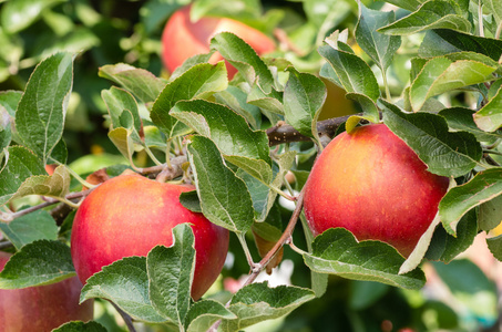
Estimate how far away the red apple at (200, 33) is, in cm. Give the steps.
Edges: (162, 61), (272, 40)
Real size ≈ 11.9 cm
Size in the image = √((272 − 162)² + (61 − 40)²) = 112 px
Focal length ≈ 1610 px
Distance from the camera = focal length × real size ÷ size in the image = 1610 × 11.9 ÷ 112 = 171.1 cm
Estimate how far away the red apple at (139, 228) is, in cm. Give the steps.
Edges: (70, 236), (229, 236)
Real size ≈ 8.8 cm
Size in the image = 229 − 70 = 159 px
Distance from the camera = focal length × real size ÷ size in the image = 1610 × 8.8 ÷ 159 = 89.1 cm
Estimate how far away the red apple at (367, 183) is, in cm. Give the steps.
Edges: (314, 162), (434, 217)
Real size ≈ 7.0 cm
Size in the image = √((434 − 314)² + (217 − 162)²) = 132 px
Distance from the camera = focal length × real size ÷ size in the image = 1610 × 7.0 ÷ 132 = 85.4 cm
